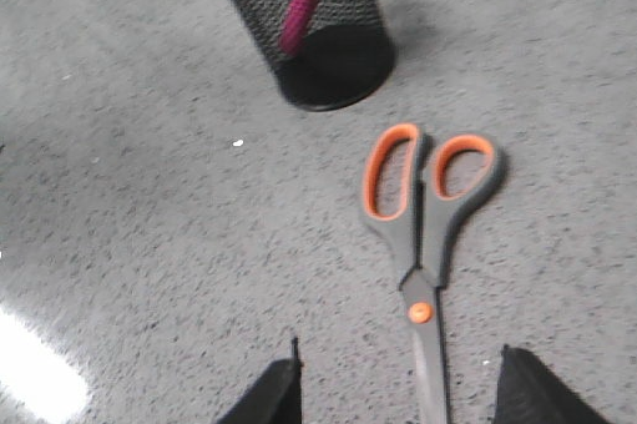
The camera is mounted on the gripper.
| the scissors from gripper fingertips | 0.194 m. |
